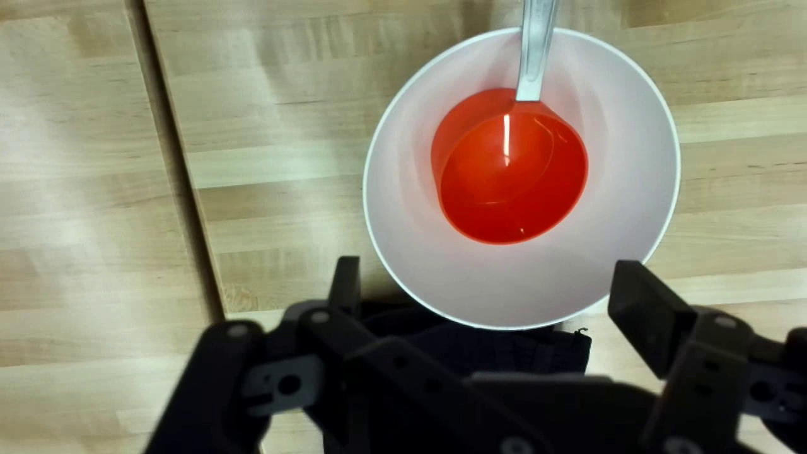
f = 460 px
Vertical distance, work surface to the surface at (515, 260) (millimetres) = 25
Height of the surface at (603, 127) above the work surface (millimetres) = 31
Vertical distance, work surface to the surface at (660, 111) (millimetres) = 73
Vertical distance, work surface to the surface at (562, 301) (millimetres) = 66
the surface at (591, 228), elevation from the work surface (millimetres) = 34
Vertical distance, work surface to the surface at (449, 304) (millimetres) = 69
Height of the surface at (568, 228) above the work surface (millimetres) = 22
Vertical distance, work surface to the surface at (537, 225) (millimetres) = 54
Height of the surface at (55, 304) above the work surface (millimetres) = 0
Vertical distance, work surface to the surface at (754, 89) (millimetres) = 0
